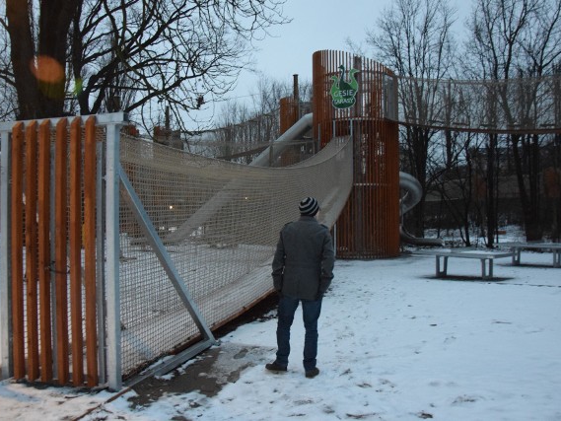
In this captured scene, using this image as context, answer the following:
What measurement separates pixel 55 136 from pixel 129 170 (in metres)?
0.62

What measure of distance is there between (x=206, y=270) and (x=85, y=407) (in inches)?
95.2

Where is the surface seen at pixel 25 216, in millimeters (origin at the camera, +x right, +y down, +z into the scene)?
(-2075, 48, 4684)

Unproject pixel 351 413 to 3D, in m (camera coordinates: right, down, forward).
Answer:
(0.49, 1.39, 3.93)

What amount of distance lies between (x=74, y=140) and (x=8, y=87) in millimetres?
13329

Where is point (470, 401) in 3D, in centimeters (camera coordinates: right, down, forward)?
(136, 137, 409)

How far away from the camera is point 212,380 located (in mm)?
4743

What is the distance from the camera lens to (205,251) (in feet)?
20.4

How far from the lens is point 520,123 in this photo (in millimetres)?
15513

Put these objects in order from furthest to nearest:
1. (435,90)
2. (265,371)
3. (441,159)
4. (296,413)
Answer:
(441,159)
(435,90)
(265,371)
(296,413)

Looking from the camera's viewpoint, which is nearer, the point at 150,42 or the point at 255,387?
the point at 255,387

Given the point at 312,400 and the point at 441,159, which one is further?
the point at 441,159

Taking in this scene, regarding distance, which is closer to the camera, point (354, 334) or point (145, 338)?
point (145, 338)

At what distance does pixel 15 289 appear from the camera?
4.65 meters

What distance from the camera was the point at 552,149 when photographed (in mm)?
28490

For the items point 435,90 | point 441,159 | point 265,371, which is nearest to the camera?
point 265,371

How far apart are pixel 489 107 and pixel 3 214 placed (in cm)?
1392

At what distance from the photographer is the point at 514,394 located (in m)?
4.21

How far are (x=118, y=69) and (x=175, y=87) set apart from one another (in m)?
2.23

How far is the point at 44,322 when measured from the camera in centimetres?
451

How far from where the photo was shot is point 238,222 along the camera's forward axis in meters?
7.06

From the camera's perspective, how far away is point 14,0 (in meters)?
7.85

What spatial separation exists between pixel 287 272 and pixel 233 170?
2.10m
